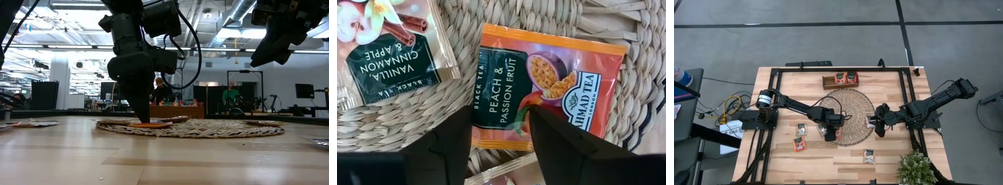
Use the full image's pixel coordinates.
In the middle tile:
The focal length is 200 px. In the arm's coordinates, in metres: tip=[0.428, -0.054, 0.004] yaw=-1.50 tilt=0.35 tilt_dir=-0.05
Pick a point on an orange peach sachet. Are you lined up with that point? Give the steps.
Orange peach sachet: pixel (547, 93)
Spot straight below the gripper: (502, 115)
Gap right in the image ≈ 0.023 m
Gap up in the image ≈ 0.011 m
Image right, in the arm's axes = (cos(yaw), sin(yaw)) = (cos(-1.50), sin(-1.50)) = (0.071, -0.997)
Image up, in the arm's axes = (-sin(yaw), cos(yaw)) = (0.997, 0.071)
Move = gap right * image right + gap up * image up = 0.023 * (0.071, -0.997) + 0.011 * (0.997, 0.071) = (0.013, -0.022) m
New position = tip + move = (0.428, -0.054) + (0.013, -0.022) = (0.441, -0.076) m
Length of the move = sqrt(0.013^2 + (-0.022)^2) = 0.026 m
Lined up (within 0.02 m)? 0.026 >= 0.02, so no
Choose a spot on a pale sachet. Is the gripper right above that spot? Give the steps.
Pale sachet: pixel (378, 32)
Spot straight below the gripper: (502, 115)
Gap right in the image ≈ -0.061 m
Gap up in the image ≈ 0.042 m
Image right, in the arm's axes = (cos(yaw), sin(yaw)) = (cos(-1.50), sin(-1.50)) = (0.071, -0.997)
Image up, in the arm's axes = (-sin(yaw), cos(yaw)) = (0.997, 0.071)
Move = gap right * image right + gap up * image up = -0.061 * (0.071, -0.997) + 0.042 * (0.997, 0.071) = (0.038, 0.064) m
New position = tip + move = (0.428, -0.054) + (0.038, 0.064) = (0.466, 0.010) m
Length of the move = sqrt(0.038^2 + 0.064^2) = 0.074 m
Lined up (within 0.02 m)? 0.074 >= 0.02, so no
